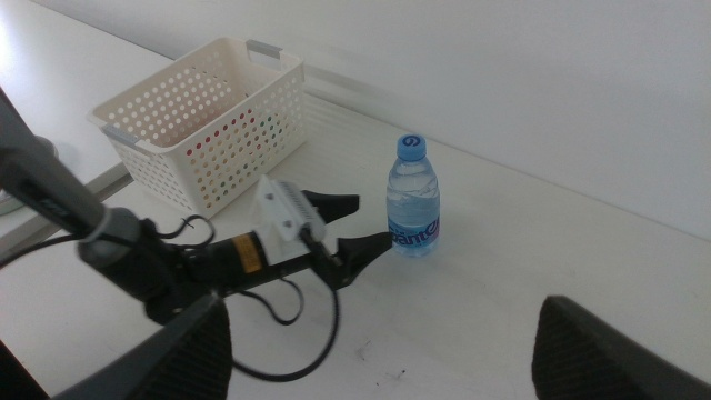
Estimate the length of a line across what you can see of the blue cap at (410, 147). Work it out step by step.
True span ≈ 2.9 cm
Opposite edges: (398, 147), (426, 147)
Span in the image = 426 - 398 = 28 px
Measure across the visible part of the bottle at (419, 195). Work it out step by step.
True span ≈ 5.9 cm
Opposite edges: (387, 195), (439, 195)
Span in the image = 439 - 387 = 52 px
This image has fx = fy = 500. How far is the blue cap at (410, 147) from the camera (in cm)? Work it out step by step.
Distance from the camera = focal length · true span / span in the image = 500 · 2.9 / 28 = 51.8 cm
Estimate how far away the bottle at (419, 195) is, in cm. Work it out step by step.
Distance from the camera = focal length · true span / span in the image = 500 · 5.9 / 52 = 56.7 cm
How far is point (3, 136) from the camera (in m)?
0.324
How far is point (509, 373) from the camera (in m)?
0.516
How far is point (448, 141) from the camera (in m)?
0.808
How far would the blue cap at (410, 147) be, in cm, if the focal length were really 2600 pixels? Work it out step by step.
Distance from the camera = focal length · true span / span in the image = 2600 · 2.9 / 28 = 269.3 cm
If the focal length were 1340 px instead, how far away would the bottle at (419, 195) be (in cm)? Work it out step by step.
Distance from the camera = focal length · true span / span in the image = 1340 · 5.9 / 52 = 152.0 cm
